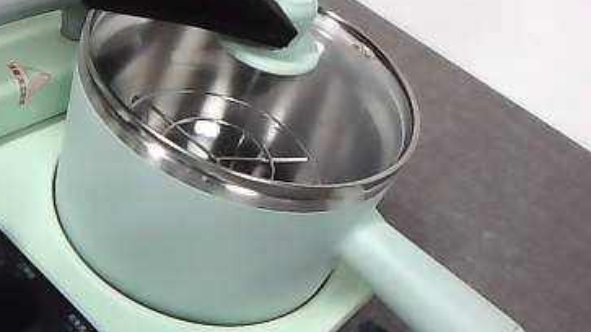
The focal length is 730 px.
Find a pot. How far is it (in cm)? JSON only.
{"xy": [218, 176], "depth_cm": 27.7}
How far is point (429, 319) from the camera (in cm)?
30.1
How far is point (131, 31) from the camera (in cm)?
35.9
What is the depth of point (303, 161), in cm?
38.5
